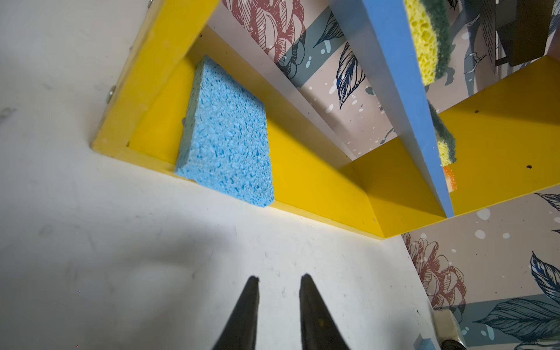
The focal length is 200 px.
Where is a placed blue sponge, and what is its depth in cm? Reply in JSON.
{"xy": [224, 150], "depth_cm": 14.3}
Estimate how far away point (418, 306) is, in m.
0.446
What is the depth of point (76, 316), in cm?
7.5
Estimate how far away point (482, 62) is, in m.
0.512
